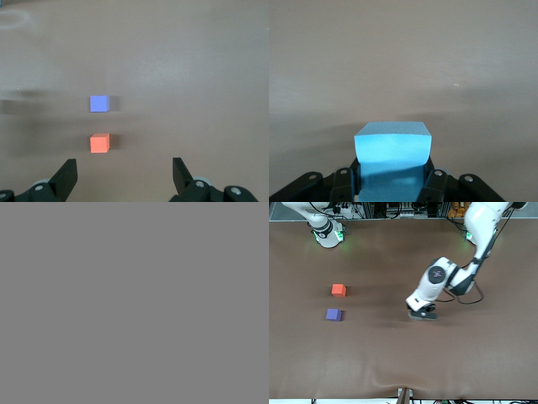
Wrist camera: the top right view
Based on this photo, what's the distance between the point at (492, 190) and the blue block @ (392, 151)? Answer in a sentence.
It comes to 6.9 cm.

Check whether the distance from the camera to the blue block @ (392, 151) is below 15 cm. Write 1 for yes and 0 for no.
1

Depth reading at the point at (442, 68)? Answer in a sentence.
The point at (442, 68) sits about 28.1 cm away.

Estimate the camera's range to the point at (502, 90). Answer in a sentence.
Its depth is about 29.8 cm.

